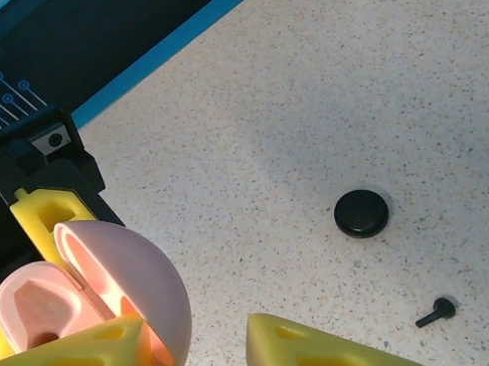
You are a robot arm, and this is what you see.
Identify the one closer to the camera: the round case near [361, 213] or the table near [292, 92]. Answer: round case
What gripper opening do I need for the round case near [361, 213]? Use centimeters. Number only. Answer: 4.8
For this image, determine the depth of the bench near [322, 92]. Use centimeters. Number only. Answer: 48.5
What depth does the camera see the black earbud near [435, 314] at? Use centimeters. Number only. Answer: 31.2
